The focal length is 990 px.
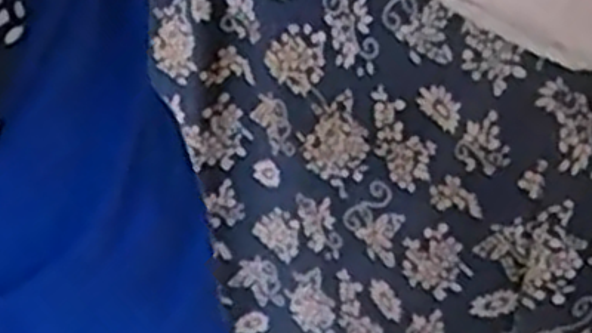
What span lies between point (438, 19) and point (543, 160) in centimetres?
10.1

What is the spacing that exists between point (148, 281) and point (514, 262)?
0.394m

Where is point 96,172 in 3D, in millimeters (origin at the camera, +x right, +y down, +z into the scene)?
(-49, 1, 254)

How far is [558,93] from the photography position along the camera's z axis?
0.523m

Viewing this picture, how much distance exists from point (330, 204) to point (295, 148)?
0.157ft

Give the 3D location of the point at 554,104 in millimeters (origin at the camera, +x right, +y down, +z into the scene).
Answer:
(142, -34, 530)

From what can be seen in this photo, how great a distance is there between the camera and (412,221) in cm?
65.9

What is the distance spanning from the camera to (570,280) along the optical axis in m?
0.573

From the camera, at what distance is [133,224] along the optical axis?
262mm

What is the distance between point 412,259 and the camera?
0.672m

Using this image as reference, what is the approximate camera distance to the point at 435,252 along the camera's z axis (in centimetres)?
65.0

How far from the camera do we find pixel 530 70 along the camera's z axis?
0.527m

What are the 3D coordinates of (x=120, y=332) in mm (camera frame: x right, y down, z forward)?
(-44, 42, 265)

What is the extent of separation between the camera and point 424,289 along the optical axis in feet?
2.227

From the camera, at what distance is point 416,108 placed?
0.611 meters

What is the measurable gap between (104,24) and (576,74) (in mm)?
320
